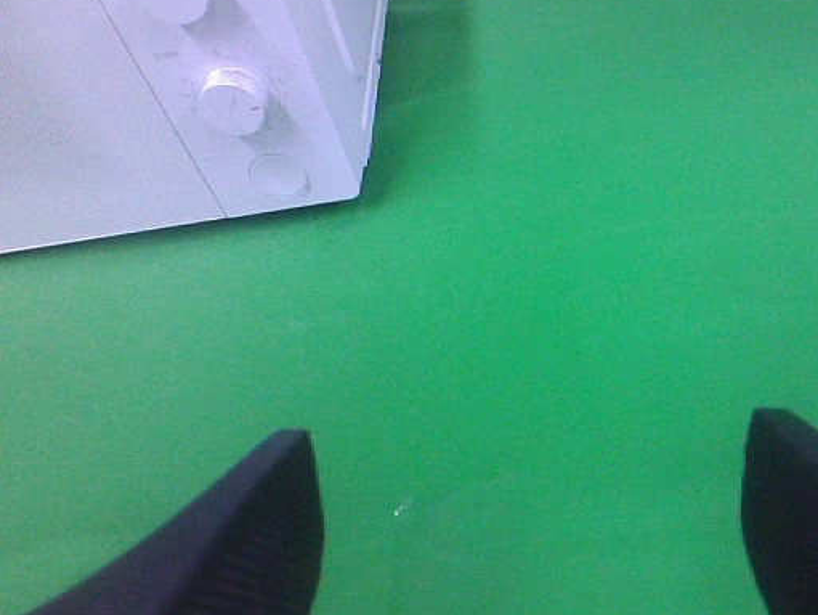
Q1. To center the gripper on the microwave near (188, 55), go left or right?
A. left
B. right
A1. A

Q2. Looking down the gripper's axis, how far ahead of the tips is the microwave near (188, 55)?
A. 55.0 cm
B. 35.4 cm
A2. B

